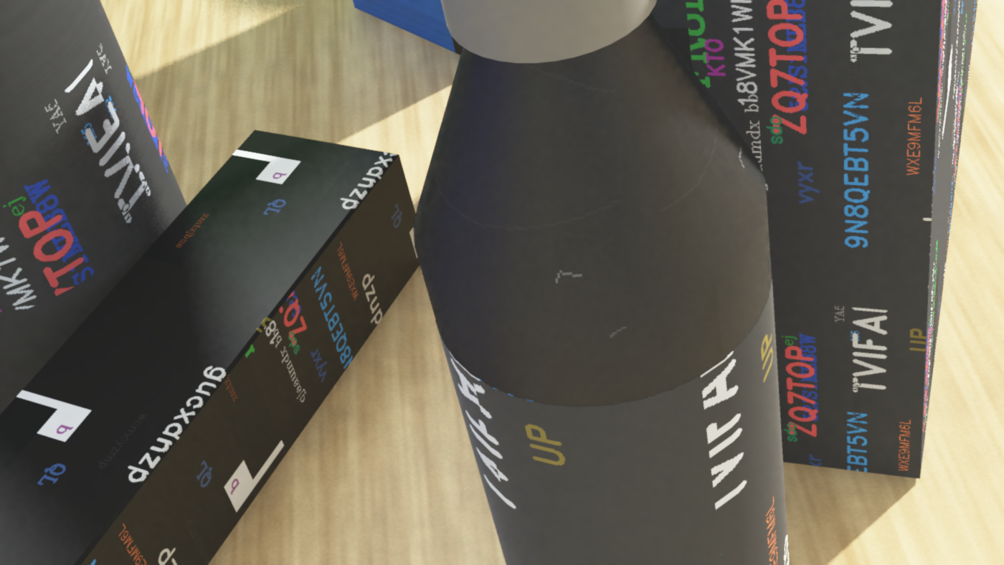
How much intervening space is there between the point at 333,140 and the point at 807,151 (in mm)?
217

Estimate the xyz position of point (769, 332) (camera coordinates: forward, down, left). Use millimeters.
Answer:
(227, 8, -43)

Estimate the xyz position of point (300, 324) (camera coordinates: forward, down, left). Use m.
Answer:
(0.344, 0.010, 0.049)

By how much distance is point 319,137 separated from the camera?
0.447m

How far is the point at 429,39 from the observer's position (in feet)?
1.557

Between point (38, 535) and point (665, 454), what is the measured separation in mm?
146

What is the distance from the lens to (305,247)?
0.349 m

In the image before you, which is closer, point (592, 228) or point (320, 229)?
point (592, 228)

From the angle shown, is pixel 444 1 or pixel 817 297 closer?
pixel 444 1

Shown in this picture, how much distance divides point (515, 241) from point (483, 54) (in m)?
0.027

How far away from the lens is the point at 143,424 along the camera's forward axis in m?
0.313

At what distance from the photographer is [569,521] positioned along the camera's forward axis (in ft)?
0.768

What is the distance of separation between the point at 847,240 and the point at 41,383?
0.187 metres

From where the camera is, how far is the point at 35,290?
0.344 meters

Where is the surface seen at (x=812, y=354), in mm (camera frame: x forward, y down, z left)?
(294, 15, -65)

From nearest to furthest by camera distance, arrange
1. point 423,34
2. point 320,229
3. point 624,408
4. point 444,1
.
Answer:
point 444,1 → point 624,408 → point 320,229 → point 423,34

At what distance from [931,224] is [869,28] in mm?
46

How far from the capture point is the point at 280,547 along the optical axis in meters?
0.329

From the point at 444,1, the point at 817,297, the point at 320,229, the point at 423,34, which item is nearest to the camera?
the point at 444,1

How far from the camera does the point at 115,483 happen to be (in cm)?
30.2

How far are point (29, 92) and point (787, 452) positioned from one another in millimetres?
190

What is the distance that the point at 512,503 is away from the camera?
0.241 m

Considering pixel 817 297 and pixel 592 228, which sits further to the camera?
pixel 817 297
